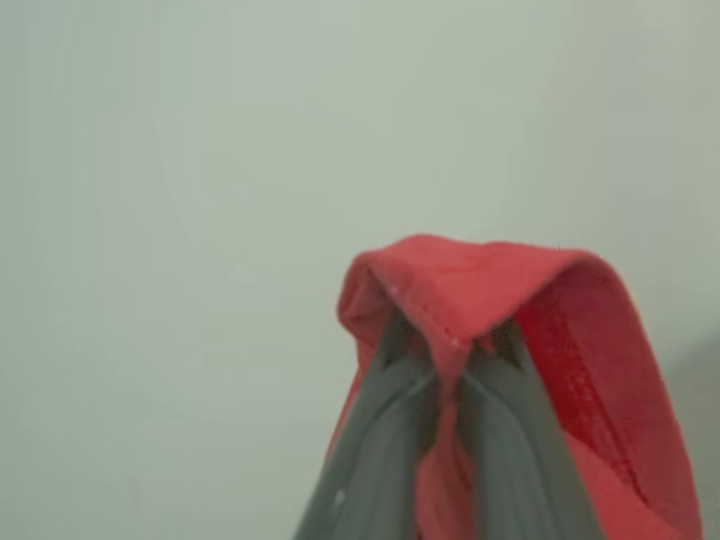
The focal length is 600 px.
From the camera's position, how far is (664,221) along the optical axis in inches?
41.20

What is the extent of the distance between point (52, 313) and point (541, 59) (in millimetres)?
673

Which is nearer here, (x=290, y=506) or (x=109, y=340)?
(x=109, y=340)

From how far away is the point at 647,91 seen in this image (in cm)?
98.0

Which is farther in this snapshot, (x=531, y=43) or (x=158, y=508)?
(x=531, y=43)

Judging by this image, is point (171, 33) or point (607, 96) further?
point (607, 96)

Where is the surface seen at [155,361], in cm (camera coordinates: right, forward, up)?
(-17.4, 54.4, -8.0)

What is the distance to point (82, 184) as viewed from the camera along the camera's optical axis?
19.77 inches

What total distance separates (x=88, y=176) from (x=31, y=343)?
0.136m

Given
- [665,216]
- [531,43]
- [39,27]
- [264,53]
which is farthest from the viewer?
[665,216]

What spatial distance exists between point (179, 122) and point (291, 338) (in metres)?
0.231

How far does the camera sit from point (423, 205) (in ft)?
2.333

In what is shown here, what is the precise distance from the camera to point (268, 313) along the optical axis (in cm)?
60.3

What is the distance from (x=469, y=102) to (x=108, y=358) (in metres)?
0.498

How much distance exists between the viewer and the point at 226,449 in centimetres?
58.7

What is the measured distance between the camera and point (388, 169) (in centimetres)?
67.8

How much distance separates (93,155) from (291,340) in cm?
24.7

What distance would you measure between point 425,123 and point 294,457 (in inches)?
15.76

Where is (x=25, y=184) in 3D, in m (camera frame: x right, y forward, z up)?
(-0.249, 0.480, 0.064)

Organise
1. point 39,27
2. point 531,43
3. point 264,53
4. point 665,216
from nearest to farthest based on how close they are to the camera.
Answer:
point 39,27
point 264,53
point 531,43
point 665,216

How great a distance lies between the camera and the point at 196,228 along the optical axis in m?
0.559

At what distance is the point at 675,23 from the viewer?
102.6 centimetres

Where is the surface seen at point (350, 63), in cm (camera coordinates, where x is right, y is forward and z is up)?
(-0.8, 63.9, 22.0)
